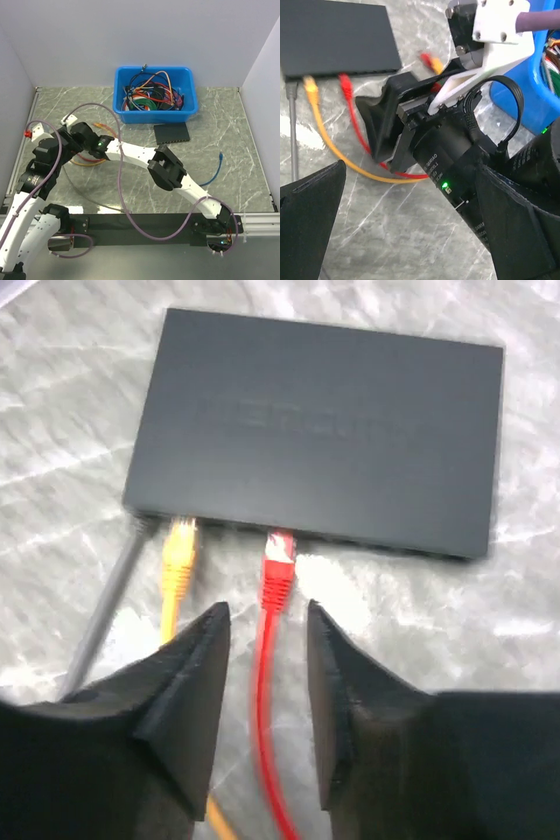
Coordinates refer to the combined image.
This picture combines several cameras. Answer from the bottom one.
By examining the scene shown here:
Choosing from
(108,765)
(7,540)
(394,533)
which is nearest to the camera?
(108,765)

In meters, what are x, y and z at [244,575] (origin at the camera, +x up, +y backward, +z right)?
(-0.008, -0.224, -0.017)

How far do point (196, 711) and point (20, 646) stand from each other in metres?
0.179

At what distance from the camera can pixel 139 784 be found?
0.203 feet

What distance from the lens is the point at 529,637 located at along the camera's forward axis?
208 mm

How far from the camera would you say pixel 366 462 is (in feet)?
0.682

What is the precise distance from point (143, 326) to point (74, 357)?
0.141ft

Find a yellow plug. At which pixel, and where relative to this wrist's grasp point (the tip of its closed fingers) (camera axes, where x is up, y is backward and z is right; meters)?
(178, 554), offset (0.020, -0.058, -0.041)

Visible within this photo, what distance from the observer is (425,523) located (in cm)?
20.3

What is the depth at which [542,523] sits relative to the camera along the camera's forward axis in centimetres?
21.6

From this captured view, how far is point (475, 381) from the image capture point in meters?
0.212

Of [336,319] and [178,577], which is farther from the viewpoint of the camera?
[336,319]

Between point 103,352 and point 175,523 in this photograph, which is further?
point 103,352

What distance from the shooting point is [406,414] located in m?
0.211

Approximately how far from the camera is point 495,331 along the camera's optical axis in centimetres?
23.6

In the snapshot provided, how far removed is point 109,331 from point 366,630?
0.705 feet

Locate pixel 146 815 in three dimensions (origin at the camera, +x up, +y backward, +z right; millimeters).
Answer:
(-38, -68, -20)

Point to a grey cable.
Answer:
[105,619]

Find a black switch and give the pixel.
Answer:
(321, 433)

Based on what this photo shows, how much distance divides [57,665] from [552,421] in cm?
27.2
